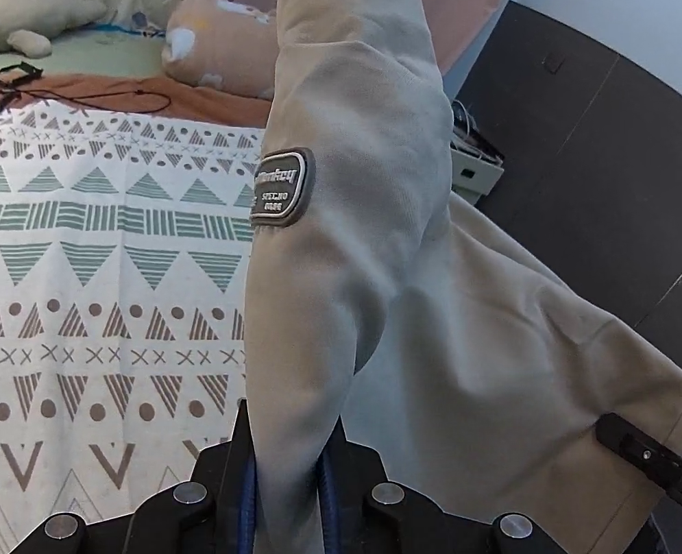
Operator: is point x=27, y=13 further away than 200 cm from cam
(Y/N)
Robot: N
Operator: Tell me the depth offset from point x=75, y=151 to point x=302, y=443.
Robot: -46.5 cm
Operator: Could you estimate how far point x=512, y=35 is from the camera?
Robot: 171.8 cm
